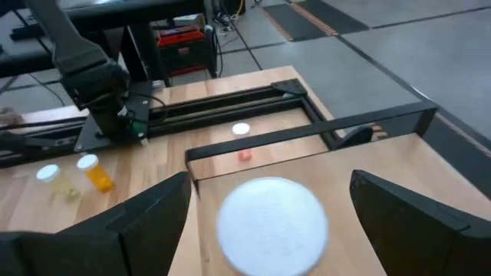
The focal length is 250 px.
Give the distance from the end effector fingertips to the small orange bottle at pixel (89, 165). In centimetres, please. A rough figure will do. 34 centimeters
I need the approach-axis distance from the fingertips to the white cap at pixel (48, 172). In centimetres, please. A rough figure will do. 21 centimeters
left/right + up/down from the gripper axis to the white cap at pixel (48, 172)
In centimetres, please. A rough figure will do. left by 29 centimeters, down by 11 centimeters
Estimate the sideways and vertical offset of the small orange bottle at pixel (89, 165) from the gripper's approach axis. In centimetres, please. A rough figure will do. left by 24 centimeters, down by 10 centimeters
